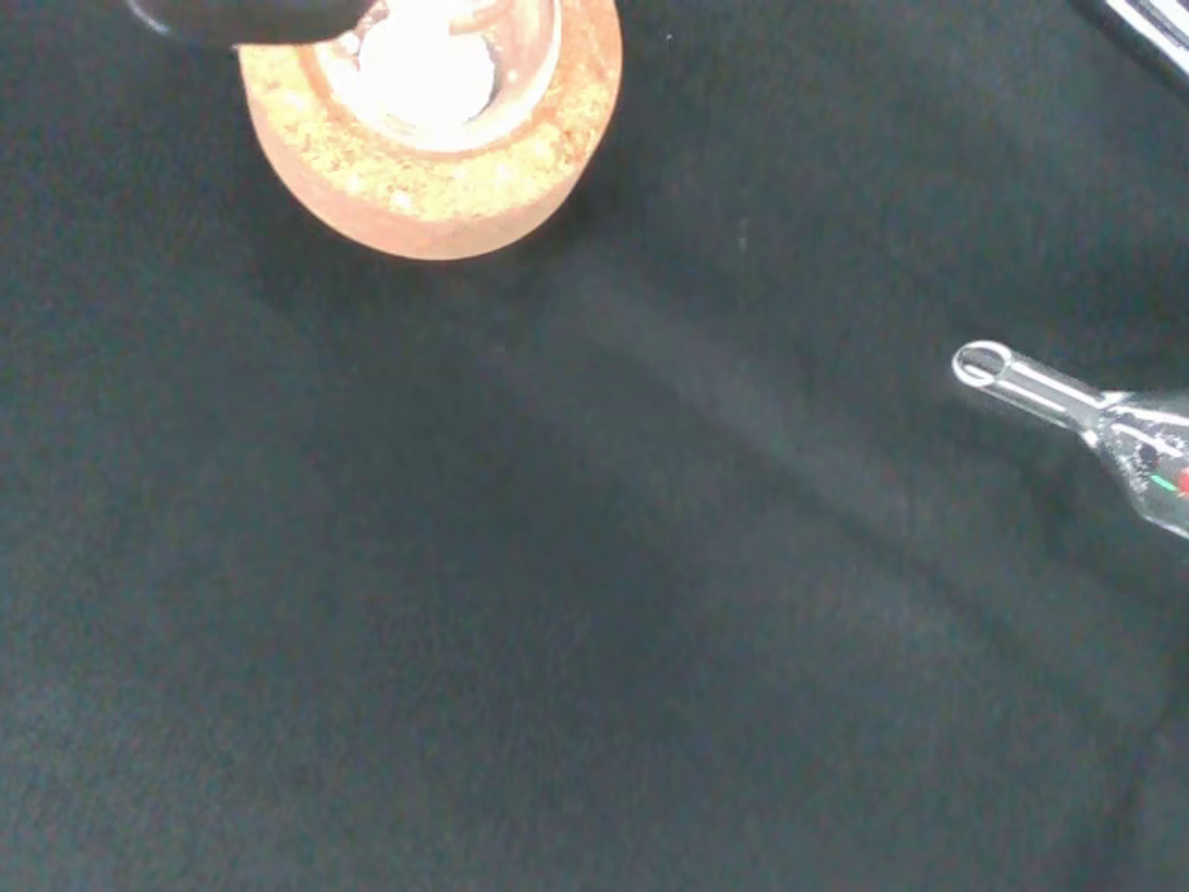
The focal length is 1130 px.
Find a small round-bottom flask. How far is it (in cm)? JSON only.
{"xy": [435, 131], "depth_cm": 23.1}
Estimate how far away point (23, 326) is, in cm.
23.6
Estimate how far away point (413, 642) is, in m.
0.246
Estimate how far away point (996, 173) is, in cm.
29.5
